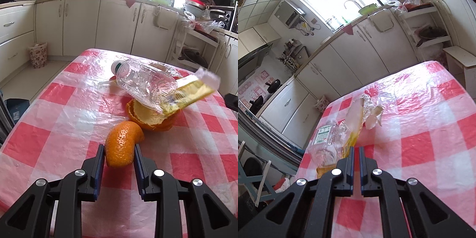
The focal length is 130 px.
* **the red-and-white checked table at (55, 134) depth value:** 15.5 cm
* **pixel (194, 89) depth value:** 16.7 cm
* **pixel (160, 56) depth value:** 115.0 cm
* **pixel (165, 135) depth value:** 19.1 cm
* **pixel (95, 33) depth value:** 105.1 cm
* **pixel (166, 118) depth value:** 16.2 cm
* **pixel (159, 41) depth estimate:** 104.1 cm
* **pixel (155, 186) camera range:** 7.1 cm
